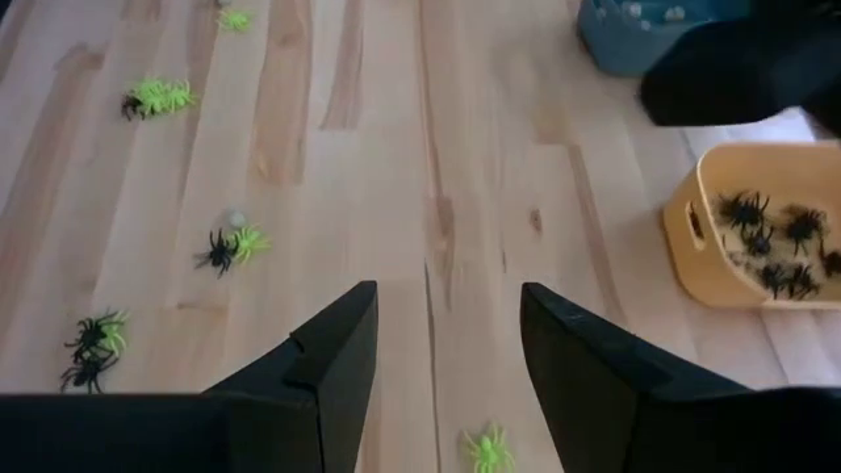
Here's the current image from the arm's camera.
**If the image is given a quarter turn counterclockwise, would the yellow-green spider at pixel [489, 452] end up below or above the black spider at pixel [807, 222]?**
below

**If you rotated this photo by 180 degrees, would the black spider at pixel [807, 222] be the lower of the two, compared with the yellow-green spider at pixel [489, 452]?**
yes

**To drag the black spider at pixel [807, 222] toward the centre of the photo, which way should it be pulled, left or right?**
left

